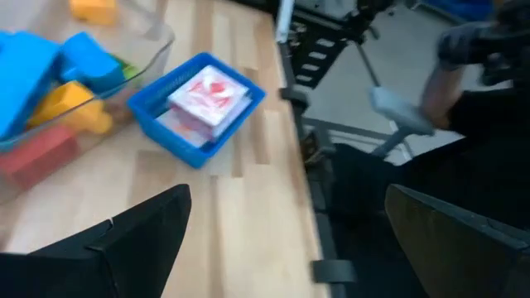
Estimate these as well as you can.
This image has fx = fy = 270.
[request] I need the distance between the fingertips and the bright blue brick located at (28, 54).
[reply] The Euclidean distance from the gripper fingertips to the bright blue brick located at (28, 54) is 0.329 metres.
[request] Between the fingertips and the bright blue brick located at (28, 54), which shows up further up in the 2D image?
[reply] In the 2D image, the bright blue brick located at (28, 54) appears further up.
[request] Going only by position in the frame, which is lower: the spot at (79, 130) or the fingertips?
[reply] The fingertips are lower in the frame.
